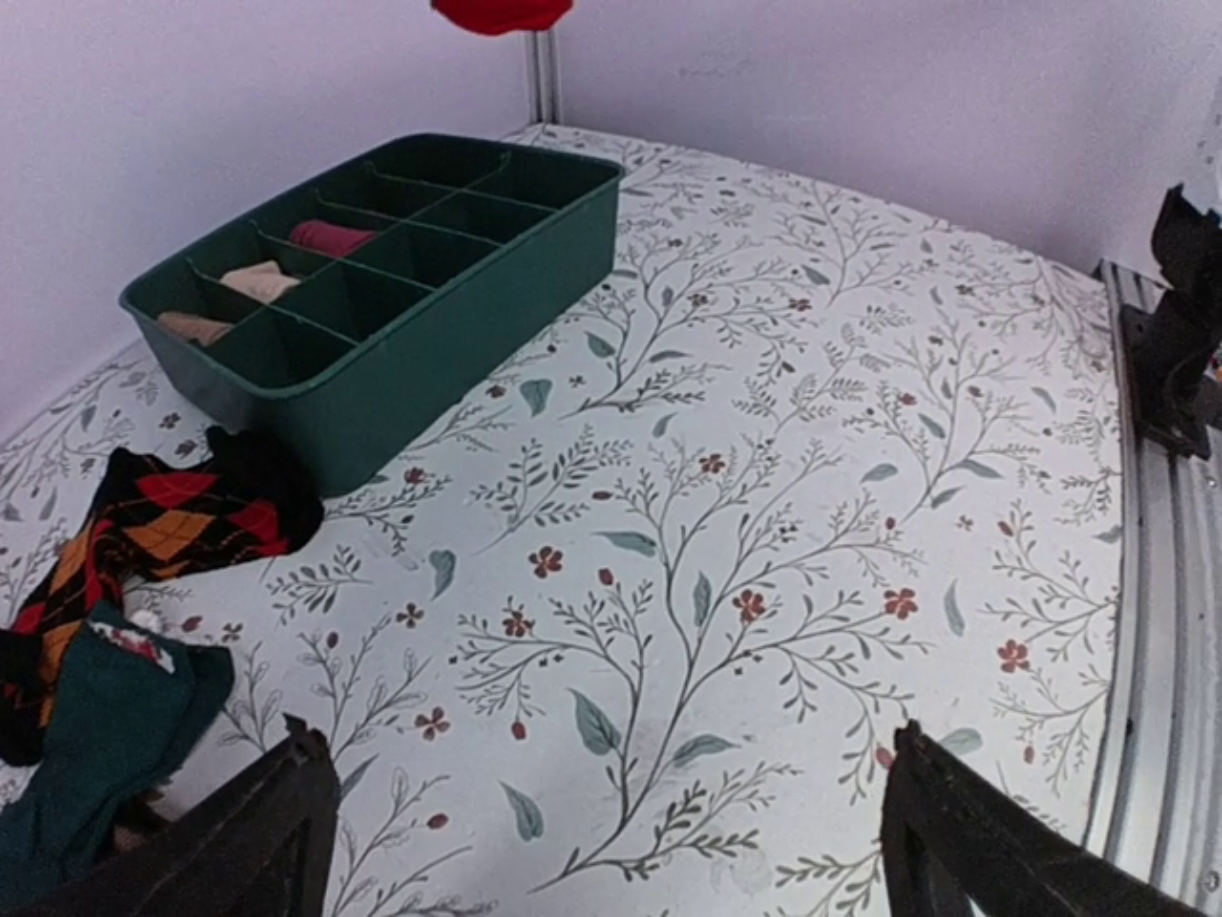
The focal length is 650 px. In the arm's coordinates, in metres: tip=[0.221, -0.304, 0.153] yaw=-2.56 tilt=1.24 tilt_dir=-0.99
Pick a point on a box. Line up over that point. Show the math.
Box: at (478, 287)
Spot straight below the gripper: (608, 890)
Error right in the image ≈ -0.073 m
Error up in the image ≈ 0.281 m
Image right, in the arm's axes = (cos(yaw), sin(yaw)) = (cos(-2.56), sin(-2.56)) = (-0.836, -0.549)
Image up, in the arm's axes = (-sin(yaw), cos(yaw)) = (0.549, -0.836)
Move = error right × image right + error up × image up = -0.073 × (-0.836, -0.549) + 0.281 × (0.549, -0.836) = (0.215, -0.195) m
New position = tip + move = (0.221, -0.304) + (0.215, -0.195) = (0.436, -0.499) m
Distance to move = √(0.215² + (-0.195)²) = 0.290 m
Lined up before moving (within 0.02 m)? 0.290 ≥ 0.02, so no
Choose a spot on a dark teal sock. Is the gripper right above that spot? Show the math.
Dark teal sock: at (96, 736)
Spot straight below the gripper: (608, 890)
Error right in the image ≈ -0.218 m
Error up in the image ≈ 0.026 m
Image right, in the arm's axes = (cos(yaw), sin(yaw)) = (cos(-2.56), sin(-2.56)) = (-0.836, -0.549)
Image up, in the arm's axes = (-sin(yaw), cos(yaw)) = (0.549, -0.836)
Move = error right × image right + error up × image up = -0.218 × (-0.836, -0.549) + 0.026 × (0.549, -0.836) = (0.197, 0.098) m
New position = tip + move = (0.221, -0.304) + (0.197, 0.098) = (0.418, -0.206) m
Distance to move = √(0.197² + 0.098²) = 0.220 m
Lined up (within 0.02 m)? 0.220 ≥ 0.02, so no
